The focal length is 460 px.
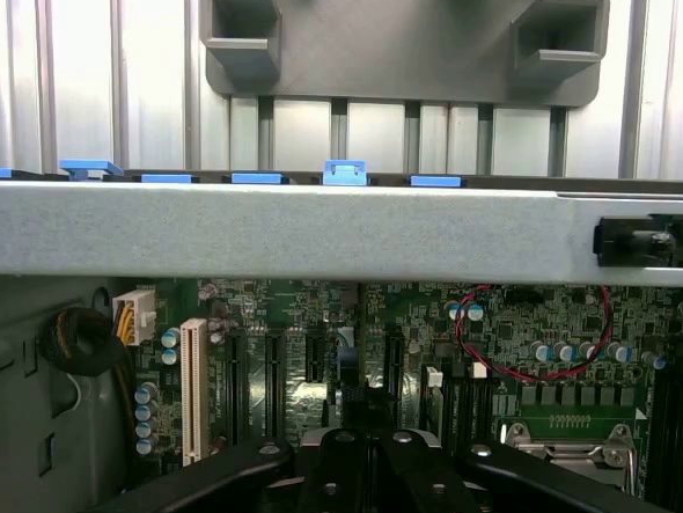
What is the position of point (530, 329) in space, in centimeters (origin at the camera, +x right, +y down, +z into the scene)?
(9.9, 3.8, 23.6)

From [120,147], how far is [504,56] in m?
0.21

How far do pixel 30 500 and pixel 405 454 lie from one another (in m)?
0.16

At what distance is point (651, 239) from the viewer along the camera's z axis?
74 millimetres

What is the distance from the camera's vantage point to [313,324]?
236mm

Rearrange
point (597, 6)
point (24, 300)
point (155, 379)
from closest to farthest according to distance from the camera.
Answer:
point (24, 300) < point (597, 6) < point (155, 379)

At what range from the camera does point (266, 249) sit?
8.1 cm

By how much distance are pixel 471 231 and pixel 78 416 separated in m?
0.20

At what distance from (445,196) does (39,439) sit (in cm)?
18.6

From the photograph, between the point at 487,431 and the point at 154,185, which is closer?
the point at 154,185

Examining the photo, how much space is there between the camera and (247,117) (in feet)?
0.80

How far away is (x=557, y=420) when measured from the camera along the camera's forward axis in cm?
23.9

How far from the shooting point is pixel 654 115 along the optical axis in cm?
24.7

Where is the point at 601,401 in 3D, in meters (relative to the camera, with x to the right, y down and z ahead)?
(0.135, 0.075, 0.233)

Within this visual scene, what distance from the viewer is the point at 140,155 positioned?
9.68 inches

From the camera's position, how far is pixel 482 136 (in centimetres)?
24.8

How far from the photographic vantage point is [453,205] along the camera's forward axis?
0.266 feet

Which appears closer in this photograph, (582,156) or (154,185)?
(154,185)

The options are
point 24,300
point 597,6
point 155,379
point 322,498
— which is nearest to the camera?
point 322,498

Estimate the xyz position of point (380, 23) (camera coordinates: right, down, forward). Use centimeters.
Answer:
(2.0, -12.1, 23.6)

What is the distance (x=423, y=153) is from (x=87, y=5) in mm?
194

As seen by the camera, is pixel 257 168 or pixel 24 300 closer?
pixel 24 300
